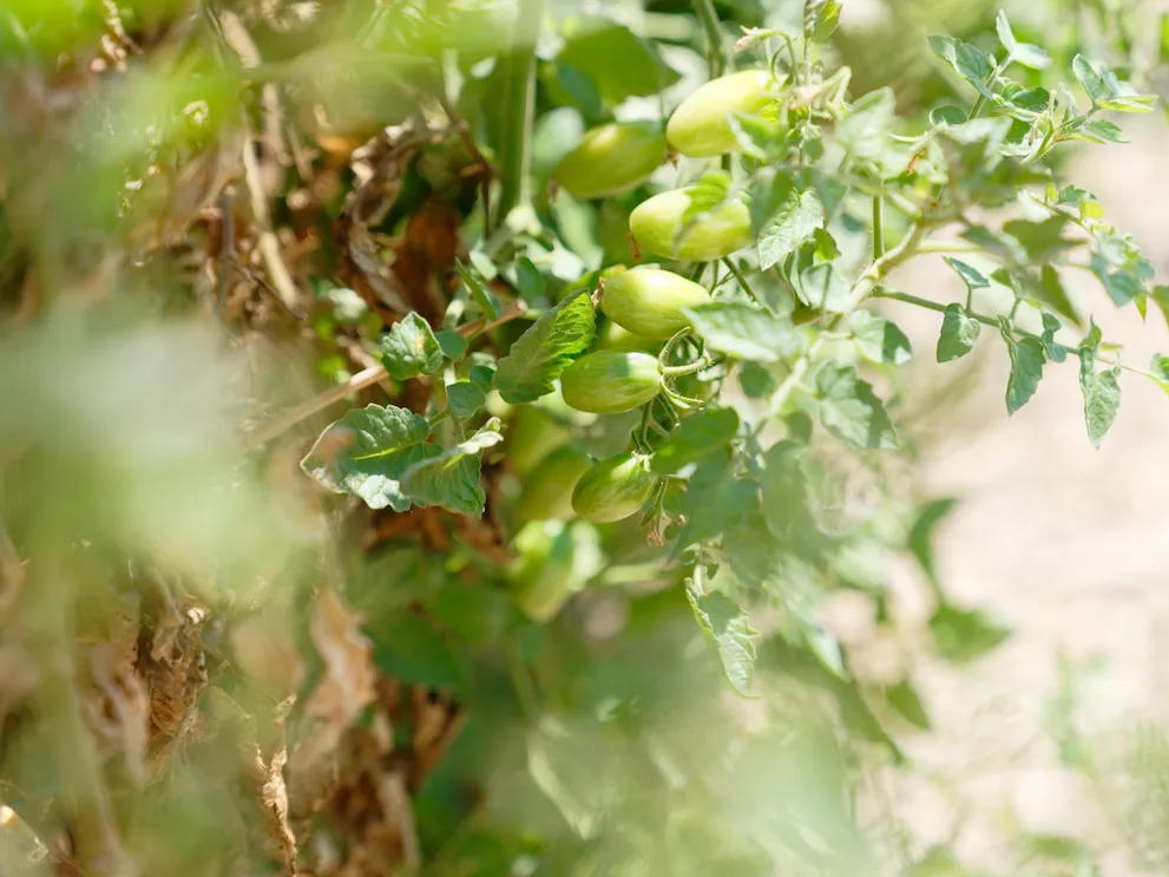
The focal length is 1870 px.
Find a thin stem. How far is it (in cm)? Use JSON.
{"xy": [361, 381], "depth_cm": 67.4}
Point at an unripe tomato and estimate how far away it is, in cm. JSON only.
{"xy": [698, 233], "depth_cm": 59.7}
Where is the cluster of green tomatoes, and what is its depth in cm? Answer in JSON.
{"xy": [631, 313], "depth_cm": 58.8}
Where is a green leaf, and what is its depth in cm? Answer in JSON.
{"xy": [369, 453], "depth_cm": 59.7}
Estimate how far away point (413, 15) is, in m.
0.720
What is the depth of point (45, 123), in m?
0.620
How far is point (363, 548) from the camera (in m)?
0.820
